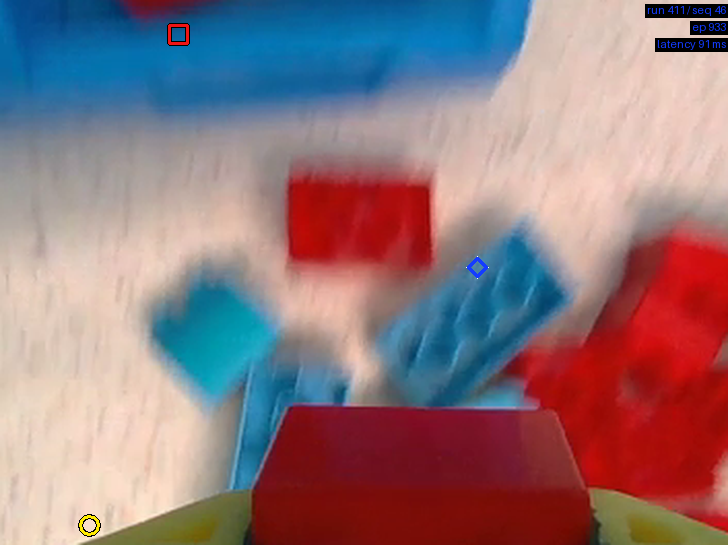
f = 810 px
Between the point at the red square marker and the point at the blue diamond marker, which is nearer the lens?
The point at the red square marker
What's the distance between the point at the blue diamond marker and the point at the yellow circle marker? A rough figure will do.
About 6 inches
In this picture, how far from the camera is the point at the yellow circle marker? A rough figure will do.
About 10 inches
